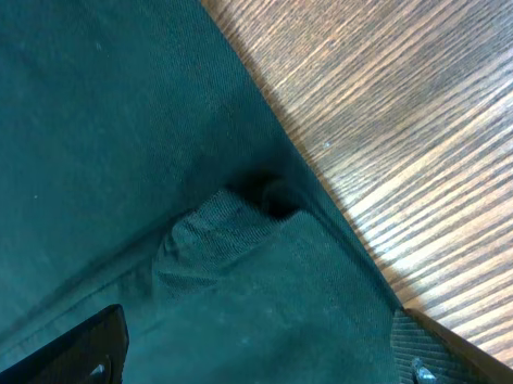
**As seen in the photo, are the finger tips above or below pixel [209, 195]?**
Below.

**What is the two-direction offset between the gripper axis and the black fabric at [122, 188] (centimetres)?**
Left: 6.9 cm and up: 0.5 cm.

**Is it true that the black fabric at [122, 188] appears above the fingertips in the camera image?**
Yes.

